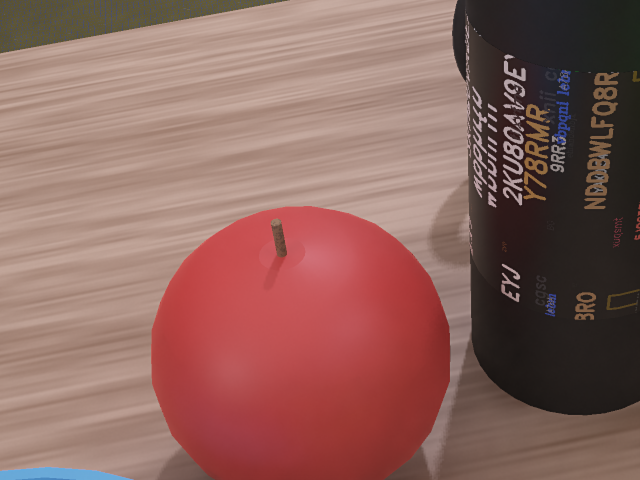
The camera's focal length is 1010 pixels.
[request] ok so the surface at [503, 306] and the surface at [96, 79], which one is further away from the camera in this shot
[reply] the surface at [96, 79]
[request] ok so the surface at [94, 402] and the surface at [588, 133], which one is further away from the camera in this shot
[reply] the surface at [94, 402]
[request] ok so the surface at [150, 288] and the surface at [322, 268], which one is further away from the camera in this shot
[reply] the surface at [150, 288]
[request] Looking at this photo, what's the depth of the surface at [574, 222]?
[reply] 236 millimetres
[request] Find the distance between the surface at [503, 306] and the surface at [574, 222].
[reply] 42 millimetres
